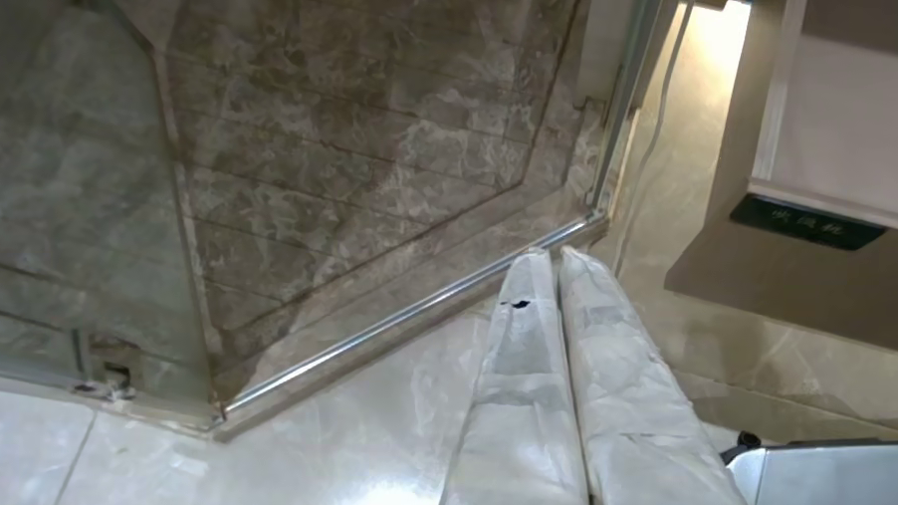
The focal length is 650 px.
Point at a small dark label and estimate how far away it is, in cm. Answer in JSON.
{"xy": [786, 219], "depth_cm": 47.2}
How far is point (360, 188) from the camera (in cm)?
87.7
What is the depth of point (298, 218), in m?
0.865
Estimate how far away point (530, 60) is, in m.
0.942
